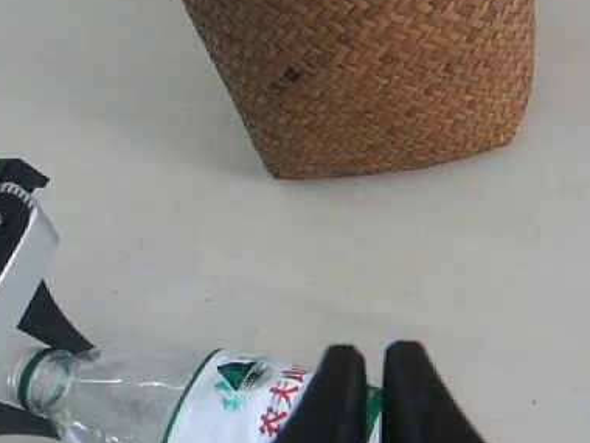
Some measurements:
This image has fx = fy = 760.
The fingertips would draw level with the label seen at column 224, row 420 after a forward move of 7 inches.
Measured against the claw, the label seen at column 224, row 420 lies left.
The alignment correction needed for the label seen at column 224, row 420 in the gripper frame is 2 inches to the left and 5 inches down.
